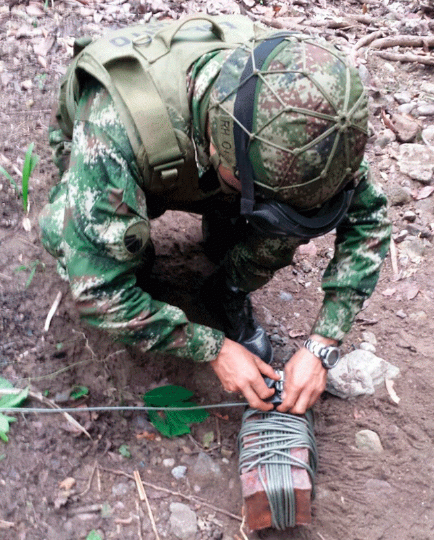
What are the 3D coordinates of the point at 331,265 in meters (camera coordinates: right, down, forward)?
(0.48, -0.02, 2.50)

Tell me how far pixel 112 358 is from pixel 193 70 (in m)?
1.35

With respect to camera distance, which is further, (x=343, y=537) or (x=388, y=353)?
(x=388, y=353)

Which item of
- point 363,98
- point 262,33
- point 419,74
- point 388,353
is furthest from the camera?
point 419,74

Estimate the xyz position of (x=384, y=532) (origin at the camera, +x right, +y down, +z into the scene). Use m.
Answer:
(0.67, 1.04, 2.37)

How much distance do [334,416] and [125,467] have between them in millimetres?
955

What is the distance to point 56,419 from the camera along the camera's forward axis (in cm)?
248

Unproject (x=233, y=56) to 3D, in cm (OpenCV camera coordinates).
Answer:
(5, -68, 191)

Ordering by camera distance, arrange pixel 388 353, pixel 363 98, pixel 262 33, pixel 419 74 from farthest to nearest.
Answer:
1. pixel 419 74
2. pixel 388 353
3. pixel 262 33
4. pixel 363 98

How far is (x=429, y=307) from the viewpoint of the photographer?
3.12 metres

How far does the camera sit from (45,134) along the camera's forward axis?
352cm

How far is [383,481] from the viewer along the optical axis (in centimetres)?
251

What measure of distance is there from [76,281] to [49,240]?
16.6 inches

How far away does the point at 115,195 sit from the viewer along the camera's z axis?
6.45ft

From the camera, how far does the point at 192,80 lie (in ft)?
6.72

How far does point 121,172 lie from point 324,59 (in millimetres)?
733

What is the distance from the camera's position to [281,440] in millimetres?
2297

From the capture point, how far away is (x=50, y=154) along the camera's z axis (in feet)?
11.3

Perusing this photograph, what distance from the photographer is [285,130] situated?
173cm

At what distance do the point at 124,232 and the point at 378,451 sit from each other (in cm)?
150

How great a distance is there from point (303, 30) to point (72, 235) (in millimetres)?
3169

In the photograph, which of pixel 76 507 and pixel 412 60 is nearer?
pixel 76 507

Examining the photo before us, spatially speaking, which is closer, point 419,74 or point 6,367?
point 6,367
